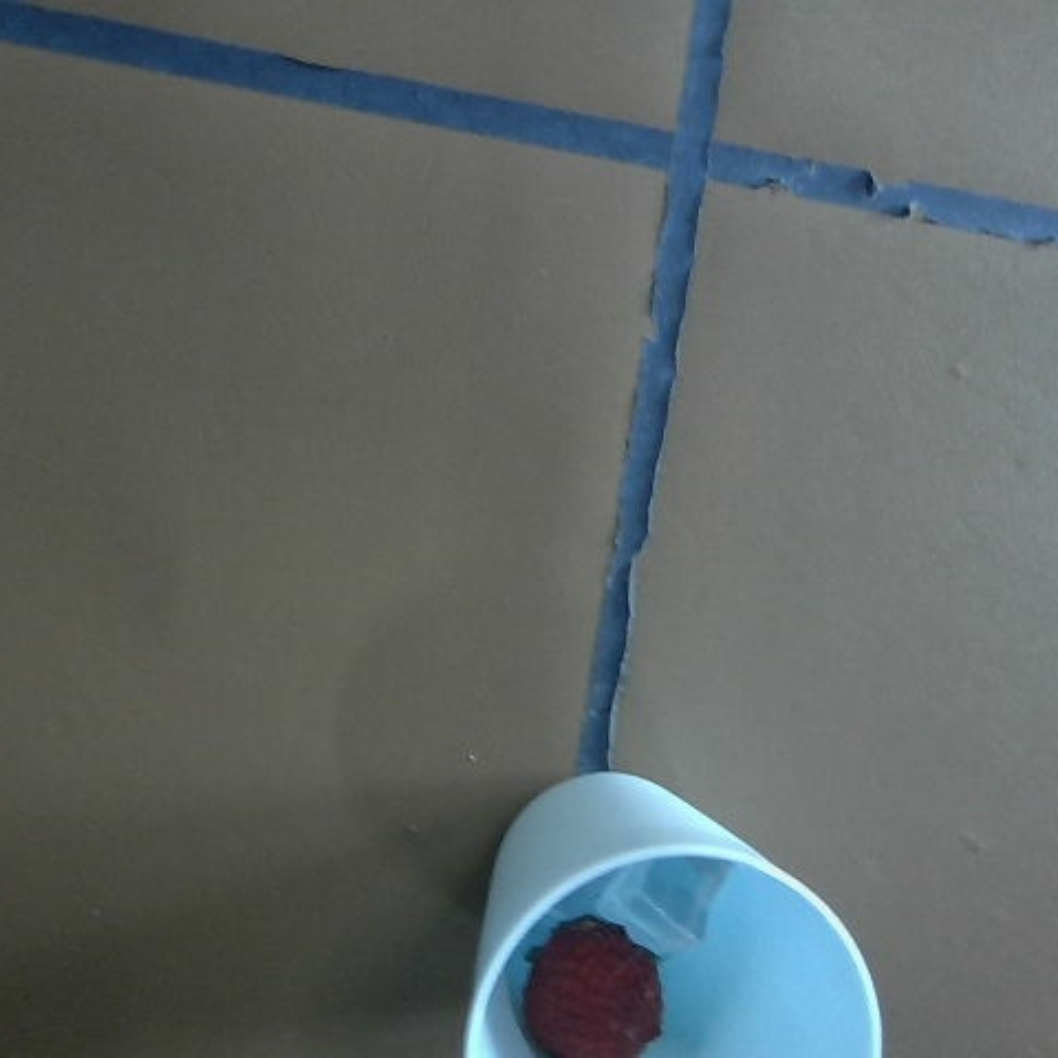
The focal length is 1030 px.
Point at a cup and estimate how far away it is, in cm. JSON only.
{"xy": [686, 973], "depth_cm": 24.9}
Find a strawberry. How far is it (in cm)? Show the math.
Pixel: (594, 990)
Endpoints: (525, 988), (660, 988)
Size in pixels = 660 - 525 = 135 px
True size ~ 3.2 cm
Depth = focal length * true size / size in pixels = 1030 * 3.2 / 135 = 24.4 cm
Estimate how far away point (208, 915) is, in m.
0.258
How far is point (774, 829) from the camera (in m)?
0.271
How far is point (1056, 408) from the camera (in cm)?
27.2
